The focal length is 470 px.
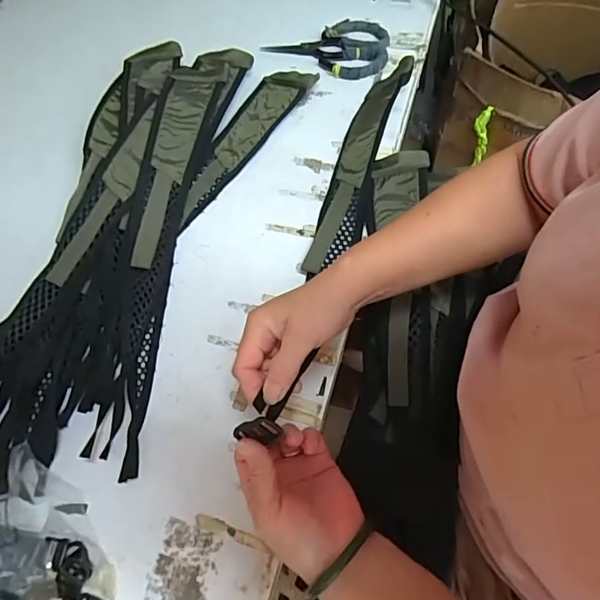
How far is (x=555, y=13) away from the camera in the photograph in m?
1.180

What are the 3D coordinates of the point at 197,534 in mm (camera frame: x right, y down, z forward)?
(-96, 216, 457)

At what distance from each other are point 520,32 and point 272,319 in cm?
133.1

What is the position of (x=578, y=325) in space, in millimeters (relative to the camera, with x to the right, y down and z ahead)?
(158, 13, 263)

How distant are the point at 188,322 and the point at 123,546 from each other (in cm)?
22.0

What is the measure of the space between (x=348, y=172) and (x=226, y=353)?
25.6cm

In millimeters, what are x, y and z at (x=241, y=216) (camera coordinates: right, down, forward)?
(-72, -107, 572)

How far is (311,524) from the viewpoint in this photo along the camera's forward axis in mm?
351

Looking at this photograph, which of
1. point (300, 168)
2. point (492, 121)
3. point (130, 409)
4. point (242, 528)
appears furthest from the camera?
point (492, 121)

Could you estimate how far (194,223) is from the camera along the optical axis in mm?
576

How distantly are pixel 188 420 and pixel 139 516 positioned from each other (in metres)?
0.095

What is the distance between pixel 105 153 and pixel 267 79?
0.245 m

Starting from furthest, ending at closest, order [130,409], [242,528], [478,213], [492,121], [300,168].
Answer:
[492,121], [300,168], [130,409], [242,528], [478,213]

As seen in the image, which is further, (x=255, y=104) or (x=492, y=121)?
(x=492, y=121)

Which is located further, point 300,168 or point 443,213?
point 300,168

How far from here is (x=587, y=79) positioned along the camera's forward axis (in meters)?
1.326

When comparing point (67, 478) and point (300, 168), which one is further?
point (300, 168)

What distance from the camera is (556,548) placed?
0.259 metres

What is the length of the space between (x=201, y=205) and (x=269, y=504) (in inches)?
14.56

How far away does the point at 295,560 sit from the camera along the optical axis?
34.4 centimetres

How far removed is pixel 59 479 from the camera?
0.490 metres

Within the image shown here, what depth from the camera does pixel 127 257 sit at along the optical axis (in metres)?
0.540

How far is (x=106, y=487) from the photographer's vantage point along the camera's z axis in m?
0.483
